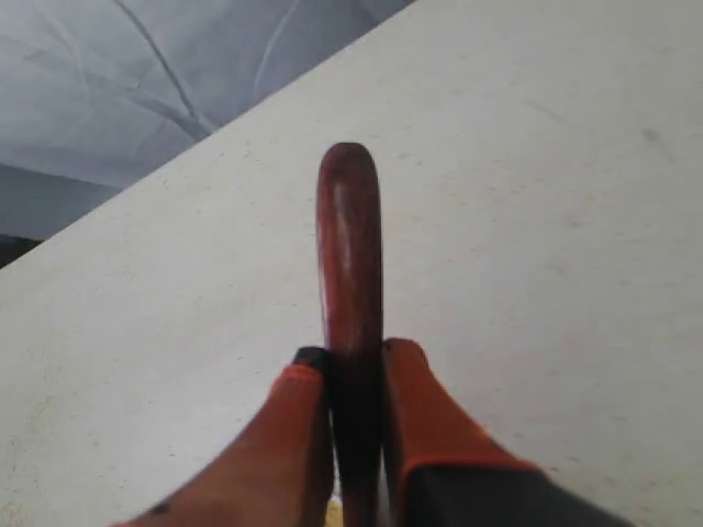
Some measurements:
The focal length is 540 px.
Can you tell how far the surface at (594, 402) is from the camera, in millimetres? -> 252 mm.
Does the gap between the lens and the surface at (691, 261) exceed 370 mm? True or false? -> False.
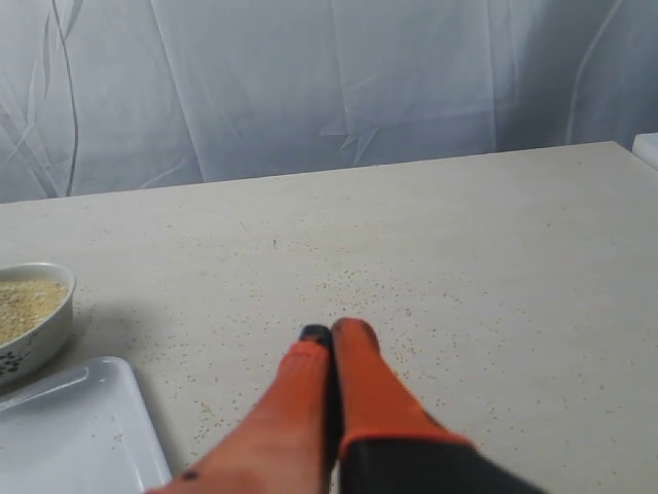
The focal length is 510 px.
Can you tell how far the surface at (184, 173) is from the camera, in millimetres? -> 812 mm.
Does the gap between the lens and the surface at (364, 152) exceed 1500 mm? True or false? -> False.
